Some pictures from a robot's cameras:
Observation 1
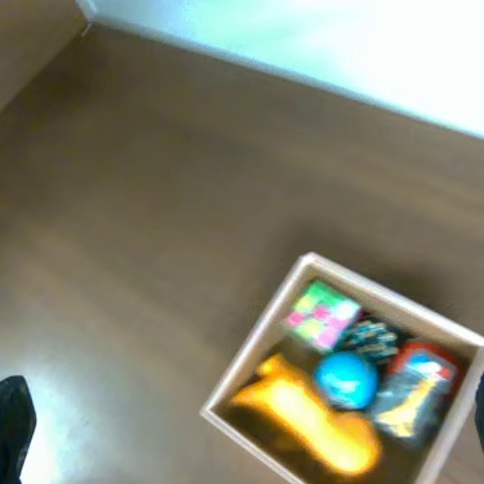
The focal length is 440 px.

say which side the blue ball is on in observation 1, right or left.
right
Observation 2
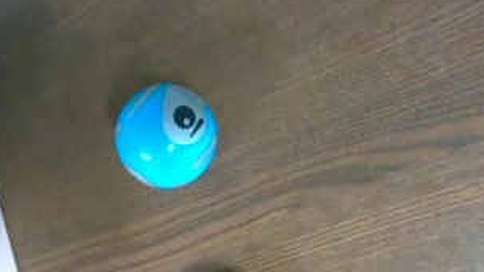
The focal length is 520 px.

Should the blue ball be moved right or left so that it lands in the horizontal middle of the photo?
right
